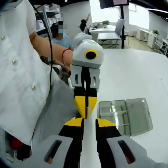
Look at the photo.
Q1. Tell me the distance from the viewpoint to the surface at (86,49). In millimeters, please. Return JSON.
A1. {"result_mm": 144}

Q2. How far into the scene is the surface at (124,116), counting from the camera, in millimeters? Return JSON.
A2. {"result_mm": 262}

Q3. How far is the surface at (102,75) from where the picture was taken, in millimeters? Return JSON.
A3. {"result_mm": 454}

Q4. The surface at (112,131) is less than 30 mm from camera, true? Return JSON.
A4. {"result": false}

